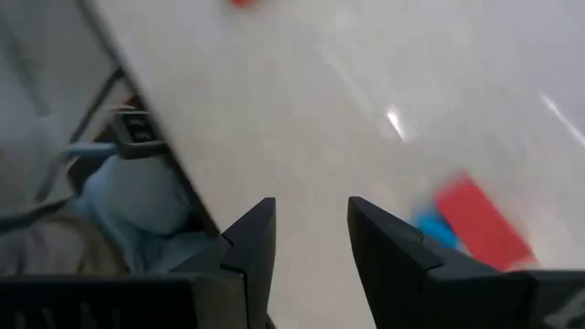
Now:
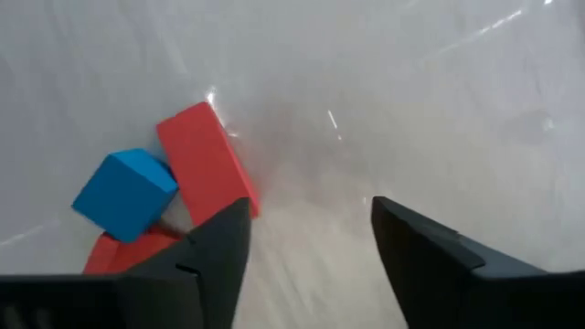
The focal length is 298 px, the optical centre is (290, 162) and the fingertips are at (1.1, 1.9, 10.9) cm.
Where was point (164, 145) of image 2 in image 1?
[442, 211]
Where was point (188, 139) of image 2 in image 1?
[464, 208]
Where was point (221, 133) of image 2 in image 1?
[490, 202]
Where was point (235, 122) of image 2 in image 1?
[494, 188]
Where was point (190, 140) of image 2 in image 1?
[466, 209]
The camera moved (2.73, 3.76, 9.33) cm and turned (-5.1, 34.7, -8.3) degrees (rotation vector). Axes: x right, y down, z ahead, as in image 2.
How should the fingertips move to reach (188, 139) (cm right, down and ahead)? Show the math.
Same point in image 1: (464, 208)
Lens distortion: small
Without the rotation = (464, 208) rotated by (5.1, -34.7, 8.3) degrees = (262, 185)
Parallax in x = 262 - 188 = 74 px
Pixels from centre = 262 - 290 = -28 px
Depth = (focal length * move right - pixels from centre * move ahead) / parallax = (298 * 2.73 - (-28) * 9.33) / 74 = (813.54 - (-261.24)) / 74 = 1074.78 / 74 = 14.5 cm
Right of the camera = (x - centre x) * depth / focal length = (188 - 290) * 14.5 / 298 = -5.0 cm
Down from the camera = (y - centre y) * depth / focal length = (139 - 162) * 14.5 / 298 = -1.1 cm
From the fingertips = (right, down, depth) - fingertips = (-5.0, -1.1, 14.5) - (1.1, 1.9, 10.9) = (-6.1, -3.0, 3.6) cm
Between the fingers? no
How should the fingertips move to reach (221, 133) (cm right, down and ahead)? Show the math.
Same point in image 1: (490, 202)
Lens distortion: small
Without the rotation = (490, 202) rotated by (5.1, -34.7, 8.3) degrees = (281, 182)
Parallax in x = 281 - 221 = 60 px
Pixels from centre = 281 - 290 = -9 px
Depth = (focal length * move right - pixels from centre * move ahead) / parallax = (298 * 2.73 - (-9) * 9.33) / 60 = (813.54 - (-83.97)) / 60 = 897.51 / 60 = 15.0 cm
Right of the camera = (x - centre x) * depth / focal length = (221 - 290) * 15.0 / 298 = -3.5 cm
Down from the camera = (y - centre y) * depth / focal length = (133 - 162) * 15.0 / 298 = -1.5 cm
From the fingertips = (right, down, depth) - fingertips = (-3.5, -1.5, 15.0) - (1.1, 1.9, 10.9) = (-4.6, -3.4, 4.1) cm
Between the fingers? no
